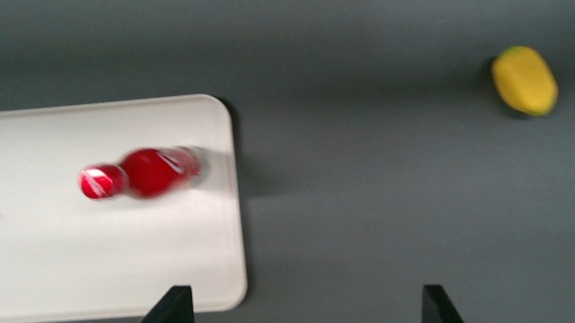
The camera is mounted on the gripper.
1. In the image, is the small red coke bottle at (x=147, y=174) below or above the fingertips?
The small red coke bottle at (x=147, y=174) appears above the fingertips in the image.
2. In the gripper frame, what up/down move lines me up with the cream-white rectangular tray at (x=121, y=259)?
Move 4.6 inches down.
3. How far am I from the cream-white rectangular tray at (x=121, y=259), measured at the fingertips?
16.7 inches from the fingertips.
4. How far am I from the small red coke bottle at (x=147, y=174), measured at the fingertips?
9.8 inches from the fingertips.
